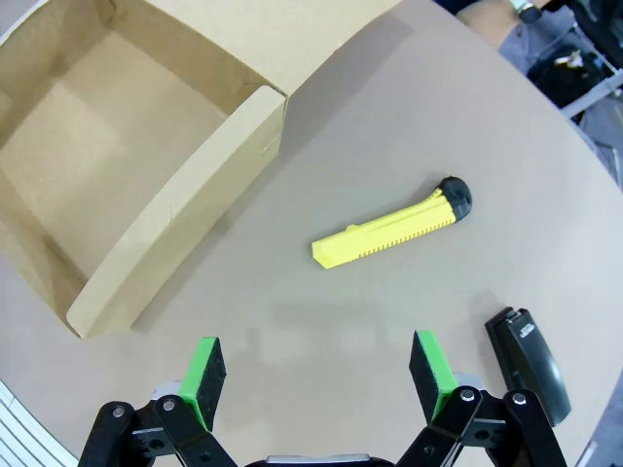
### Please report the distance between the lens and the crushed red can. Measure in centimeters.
I'd need a view that shows the crushed red can, and this one doesn't.

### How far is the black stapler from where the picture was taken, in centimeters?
Roughly 24.1cm.

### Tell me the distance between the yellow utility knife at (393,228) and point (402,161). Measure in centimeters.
Roughly 6.4cm.

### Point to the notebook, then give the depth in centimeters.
There isn't a notebook in this view.

